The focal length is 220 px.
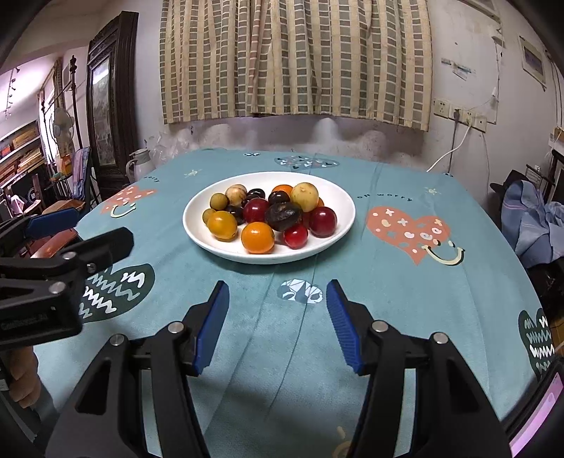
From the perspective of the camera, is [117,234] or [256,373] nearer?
[117,234]

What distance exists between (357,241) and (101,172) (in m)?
1.980

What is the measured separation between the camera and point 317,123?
97.6cm

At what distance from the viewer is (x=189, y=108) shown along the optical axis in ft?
3.293

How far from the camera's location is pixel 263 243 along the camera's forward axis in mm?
249

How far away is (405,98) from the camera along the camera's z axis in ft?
2.250

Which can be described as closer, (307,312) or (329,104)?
(307,312)

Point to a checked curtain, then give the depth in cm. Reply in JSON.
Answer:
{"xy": [296, 60], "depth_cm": 71.9}

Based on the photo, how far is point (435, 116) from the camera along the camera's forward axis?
738 mm

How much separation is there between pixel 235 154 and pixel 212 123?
663 mm

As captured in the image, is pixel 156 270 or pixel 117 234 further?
pixel 156 270

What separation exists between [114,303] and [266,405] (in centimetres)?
20.4

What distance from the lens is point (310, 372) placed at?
14.8 centimetres

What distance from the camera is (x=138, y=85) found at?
42.07 inches

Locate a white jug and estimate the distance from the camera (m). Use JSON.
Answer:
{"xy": [138, 167], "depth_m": 0.873}

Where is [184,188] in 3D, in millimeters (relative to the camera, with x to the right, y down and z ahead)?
(-215, -95, 450)

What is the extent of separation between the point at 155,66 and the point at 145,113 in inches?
14.48

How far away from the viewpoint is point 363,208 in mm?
353

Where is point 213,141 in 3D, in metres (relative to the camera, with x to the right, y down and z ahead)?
(-0.398, -0.537, 1.191)
